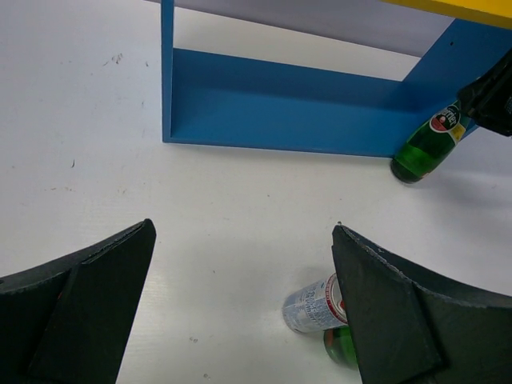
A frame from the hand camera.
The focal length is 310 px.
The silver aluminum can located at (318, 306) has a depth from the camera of 31.7 centimetres.
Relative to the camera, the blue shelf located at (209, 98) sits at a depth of 52.4 centimetres.
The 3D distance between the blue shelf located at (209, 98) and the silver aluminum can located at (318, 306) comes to 37.1 centimetres.
